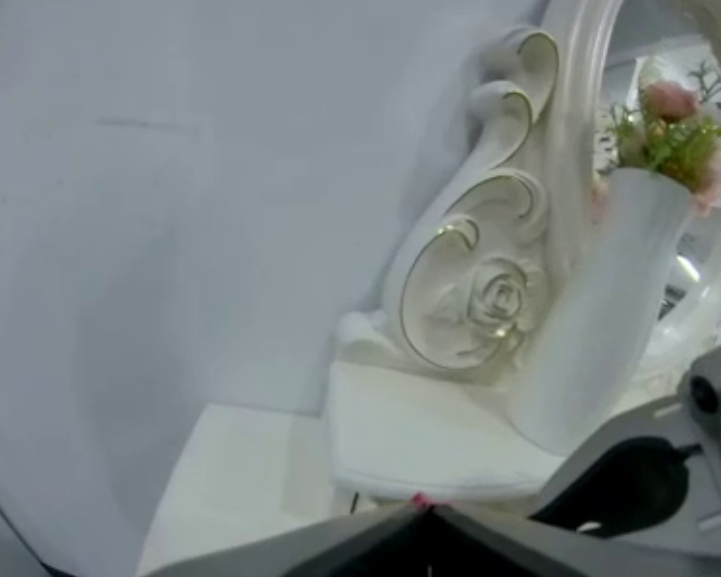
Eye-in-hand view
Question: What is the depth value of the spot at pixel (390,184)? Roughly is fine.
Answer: 26 centimetres.

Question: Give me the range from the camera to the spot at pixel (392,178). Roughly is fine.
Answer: 26 centimetres.

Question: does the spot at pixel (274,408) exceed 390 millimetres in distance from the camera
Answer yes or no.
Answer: No.

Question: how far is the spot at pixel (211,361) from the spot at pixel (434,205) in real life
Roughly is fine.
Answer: 26 centimetres.

